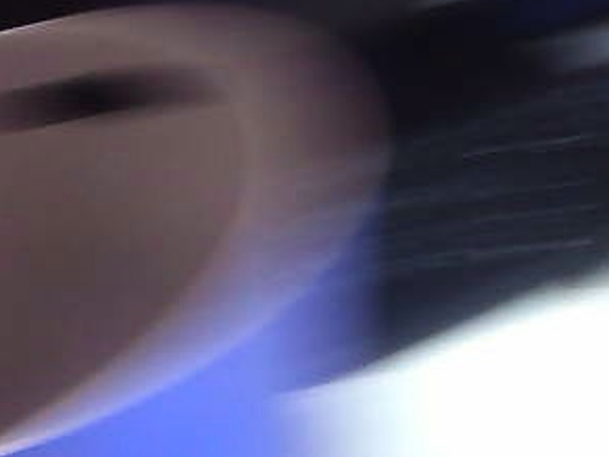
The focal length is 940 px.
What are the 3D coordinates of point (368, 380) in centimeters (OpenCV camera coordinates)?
(3.6, 8.7, 53.7)

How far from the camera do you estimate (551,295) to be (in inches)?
21.89

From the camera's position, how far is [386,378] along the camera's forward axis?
21.10 inches

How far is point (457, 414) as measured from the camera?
510mm

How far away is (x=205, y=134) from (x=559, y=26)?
44.3cm

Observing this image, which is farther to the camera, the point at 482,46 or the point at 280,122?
the point at 482,46

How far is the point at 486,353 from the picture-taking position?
53.8 centimetres

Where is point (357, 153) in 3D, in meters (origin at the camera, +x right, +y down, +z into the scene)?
(0.036, -0.051, 0.648)

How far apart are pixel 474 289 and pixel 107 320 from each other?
0.230 metres

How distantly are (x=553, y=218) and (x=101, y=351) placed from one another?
297 mm

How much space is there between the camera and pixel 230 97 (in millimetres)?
359

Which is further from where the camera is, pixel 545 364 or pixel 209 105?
pixel 545 364

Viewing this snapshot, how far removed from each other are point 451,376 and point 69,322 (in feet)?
0.735

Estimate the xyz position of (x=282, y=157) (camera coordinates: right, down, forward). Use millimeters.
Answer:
(-8, -26, 358)

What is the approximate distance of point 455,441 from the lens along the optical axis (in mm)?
497

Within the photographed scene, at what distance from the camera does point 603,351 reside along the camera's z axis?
0.524 metres

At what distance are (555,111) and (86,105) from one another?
0.370 metres

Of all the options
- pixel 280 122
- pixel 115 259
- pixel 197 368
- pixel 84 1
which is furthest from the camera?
pixel 84 1

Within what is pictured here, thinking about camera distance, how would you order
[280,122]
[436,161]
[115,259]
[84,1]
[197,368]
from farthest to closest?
[436,161] > [84,1] > [115,259] > [280,122] > [197,368]

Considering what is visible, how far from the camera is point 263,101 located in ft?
1.157

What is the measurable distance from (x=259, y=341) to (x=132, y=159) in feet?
0.589

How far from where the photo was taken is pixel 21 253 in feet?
1.288

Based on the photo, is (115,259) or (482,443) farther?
(482,443)
